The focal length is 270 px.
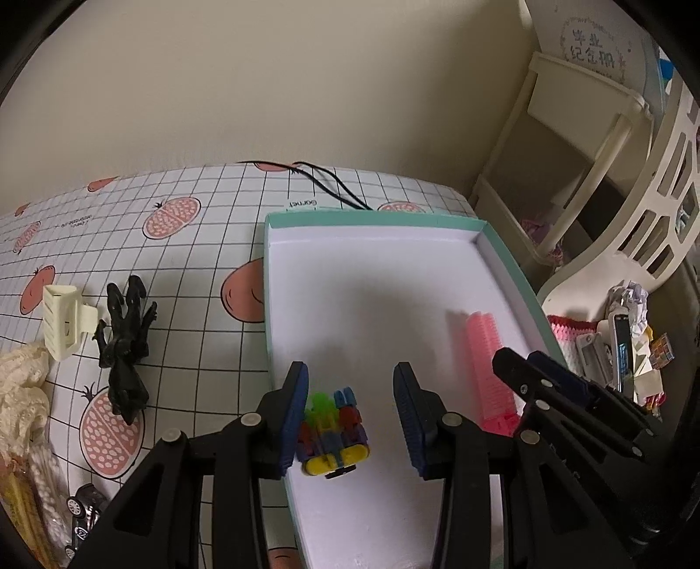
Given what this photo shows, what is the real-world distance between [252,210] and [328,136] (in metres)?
0.201

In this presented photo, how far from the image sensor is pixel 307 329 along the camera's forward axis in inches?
7.24

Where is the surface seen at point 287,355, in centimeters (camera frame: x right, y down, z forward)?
(-4.0, 3.5, 17.1)

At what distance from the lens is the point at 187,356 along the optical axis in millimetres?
158

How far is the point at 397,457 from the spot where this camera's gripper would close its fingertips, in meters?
0.070

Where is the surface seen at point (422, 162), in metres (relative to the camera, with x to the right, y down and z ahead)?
(0.126, -0.236, 0.402)

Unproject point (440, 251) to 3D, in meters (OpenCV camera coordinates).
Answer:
(0.092, -0.050, 0.256)

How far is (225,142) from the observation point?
333 mm

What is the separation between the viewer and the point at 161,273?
0.189 m

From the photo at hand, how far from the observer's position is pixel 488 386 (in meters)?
0.164

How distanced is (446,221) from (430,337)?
12.7 cm

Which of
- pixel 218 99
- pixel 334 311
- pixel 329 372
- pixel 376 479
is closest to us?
pixel 376 479

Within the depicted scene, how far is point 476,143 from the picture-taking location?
0.367m

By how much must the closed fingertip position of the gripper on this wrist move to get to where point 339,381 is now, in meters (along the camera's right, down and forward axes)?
(-0.006, 0.016, 0.037)

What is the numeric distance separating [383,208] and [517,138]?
0.310m

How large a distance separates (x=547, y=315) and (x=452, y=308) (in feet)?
0.442

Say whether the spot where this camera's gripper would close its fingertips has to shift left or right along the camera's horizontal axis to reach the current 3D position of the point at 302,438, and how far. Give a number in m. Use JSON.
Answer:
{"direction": "left", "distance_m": 0.022}

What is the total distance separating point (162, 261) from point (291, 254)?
0.390ft

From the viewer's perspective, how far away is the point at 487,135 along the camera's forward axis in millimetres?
352

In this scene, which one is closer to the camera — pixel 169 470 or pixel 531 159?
pixel 169 470

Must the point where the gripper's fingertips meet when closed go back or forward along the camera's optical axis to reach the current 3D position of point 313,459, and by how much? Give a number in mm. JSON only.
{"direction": "back", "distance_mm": 21}

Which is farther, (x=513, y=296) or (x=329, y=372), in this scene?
(x=513, y=296)

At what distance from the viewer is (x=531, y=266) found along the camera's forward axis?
0.995 feet

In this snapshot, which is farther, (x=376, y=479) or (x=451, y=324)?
(x=451, y=324)

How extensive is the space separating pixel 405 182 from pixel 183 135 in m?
0.349

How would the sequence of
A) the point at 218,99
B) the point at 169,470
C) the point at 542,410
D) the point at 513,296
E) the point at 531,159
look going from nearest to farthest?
the point at 169,470, the point at 542,410, the point at 513,296, the point at 218,99, the point at 531,159

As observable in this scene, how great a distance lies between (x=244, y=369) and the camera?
0.533 feet
